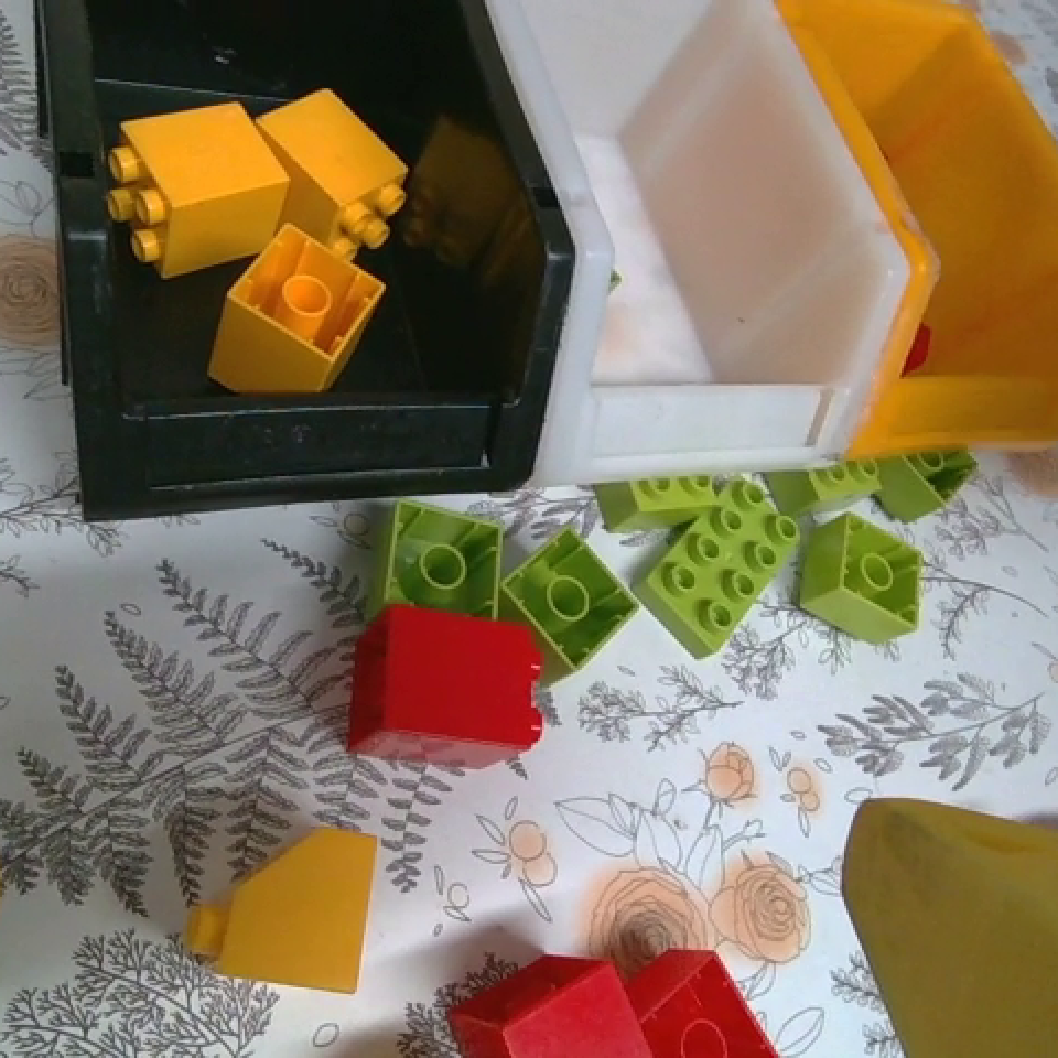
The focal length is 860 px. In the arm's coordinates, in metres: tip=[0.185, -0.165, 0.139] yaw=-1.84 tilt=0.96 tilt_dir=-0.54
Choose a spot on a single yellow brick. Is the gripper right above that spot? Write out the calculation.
Single yellow brick: at (296, 909)
Spot straight below the gripper: (252, 893)
Error right in the picture ≈ 0.009 m
Error up in the picture ≈ -0.003 m
Picture right, in the arm's axes = (cos(yaw), sin(yaw)) = (cos(-1.84), sin(-1.84)) = (-0.266, -0.964)
Picture up, in the arm's axes = (-sin(yaw), cos(yaw)) = (0.964, -0.266)
Move = error right × picture right + error up × picture up = 0.009 × (-0.266, -0.964) + (-0.003) × (0.964, -0.266) = (-0.005, -0.008) m
New position = tip + move = (0.185, -0.165) + (-0.005, -0.008) = (0.180, -0.173) m
Distance to move = √((-0.005)² + (-0.008)²) = 0.009 m
Lined up (within 0.02 m)? 0.009 < 0.02, so yes
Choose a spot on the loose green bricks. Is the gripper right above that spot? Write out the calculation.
Loose green bricks: at (666, 567)
Spot straight below the gripper: (252, 893)
Error right in the picture ≈ 0.128 m
Error up in the picture ≈ 0.097 m
Picture right, in the arm's axes = (cos(yaw), sin(yaw)) = (cos(-1.84), sin(-1.84)) = (-0.266, -0.964)
Picture up, in the arm's axes = (-sin(yaw), cos(yaw)) = (0.964, -0.266)
Move = error right × picture right + error up × picture up = 0.128 × (-0.266, -0.964) + 0.097 × (0.964, -0.266) = (0.059, -0.149) m
New position = tip + move = (0.185, -0.165) + (0.059, -0.149) = (0.244, -0.314) m
Distance to move = √(0.059² + (-0.149)²) = 0.160 m
Lined up (within 0.02 m)? 0.160 ≥ 0.02, so no
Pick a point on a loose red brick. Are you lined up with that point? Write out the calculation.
Loose red brick: at (444, 686)
Spot straight below the gripper: (252, 893)
Error right in the picture ≈ 0.043 m
Error up in the picture ≈ 0.046 m
Picture right, in the arm's axes = (cos(yaw), sin(yaw)) = (cos(-1.84), sin(-1.84)) = (-0.266, -0.964)
Picture up, in the arm's axes = (-sin(yaw), cos(yaw)) = (0.964, -0.266)
Move = error right × picture right + error up × picture up = 0.043 × (-0.266, -0.964) + 0.046 × (0.964, -0.266) = (0.033, -0.054) m
New position = tip + move = (0.185, -0.165) + (0.033, -0.054) = (0.218, -0.219) m
Distance to move = √(0.033² + (-0.054)²) = 0.063 m
Lined up (within 0.02 m)? 0.063 ≥ 0.02, so no
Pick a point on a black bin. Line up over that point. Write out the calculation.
Black bin: at (309, 430)
Spot straight below the gripper: (252, 893)
Error right in the picture ≈ 0.005 m
Error up in the picture ≈ 0.105 m
Picture right, in the arm's axes = (cos(yaw), sin(yaw)) = (cos(-1.84), sin(-1.84)) = (-0.266, -0.964)
Picture up, in the arm's axes = (-sin(yaw), cos(yaw)) = (0.964, -0.266)
Move = error right × picture right + error up × picture up = 0.005 × (-0.266, -0.964) + 0.105 × (0.964, -0.266) = (0.100, -0.033) m
New position = tip + move = (0.185, -0.165) + (0.100, -0.033) = (0.285, -0.198) m
Distance to move = √(0.100² + (-0.033)²) = 0.105 m
Lined up already (within 0.02 m)? 0.105 ≥ 0.02, so no
